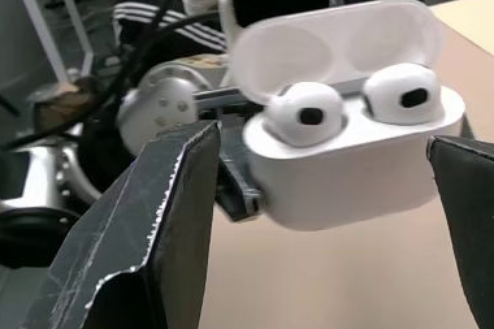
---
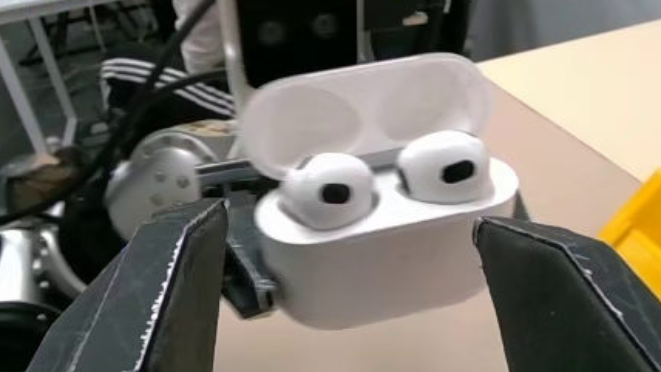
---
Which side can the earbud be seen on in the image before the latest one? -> right
